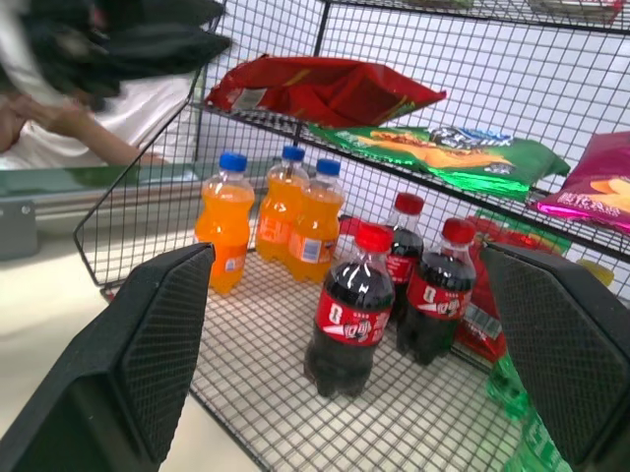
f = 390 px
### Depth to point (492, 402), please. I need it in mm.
Approximately 385 millimetres.

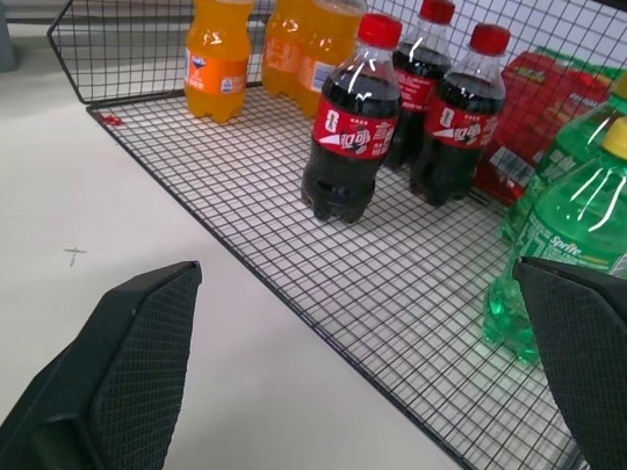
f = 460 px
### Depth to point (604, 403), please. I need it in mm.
Approximately 71 millimetres.

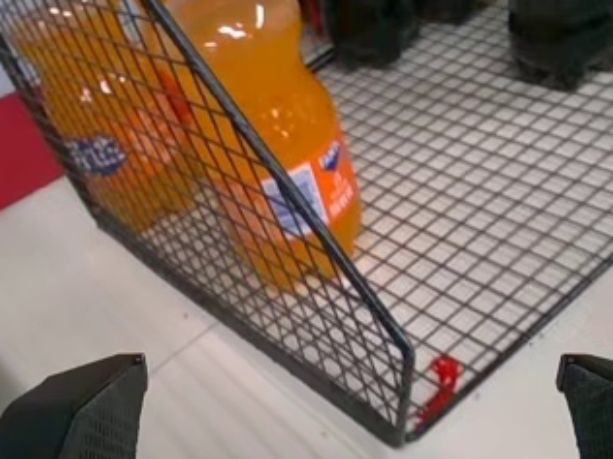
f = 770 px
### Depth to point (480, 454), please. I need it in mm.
Approximately 257 millimetres.

